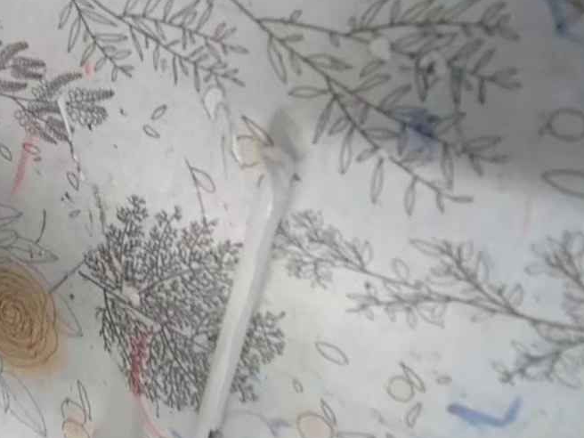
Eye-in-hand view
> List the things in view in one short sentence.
A long, thin, whitish straw-like object lies over a pale surface printed with leafy branches and flowers, with some blue and red marks.
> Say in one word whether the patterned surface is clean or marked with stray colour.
Marked
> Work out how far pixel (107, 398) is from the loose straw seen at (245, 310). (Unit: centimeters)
Pixel (107, 398) and the loose straw seen at (245, 310) are 6.7 centimeters apart.
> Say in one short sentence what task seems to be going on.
The gripper seems to be approaching or handling a slim white object on a patterned surface, though the exact task is unclear.
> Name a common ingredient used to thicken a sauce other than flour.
Cornstarch
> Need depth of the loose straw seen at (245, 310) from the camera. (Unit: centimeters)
The estimated depth of the loose straw seen at (245, 310) from the camera is 15.5 centimeters.
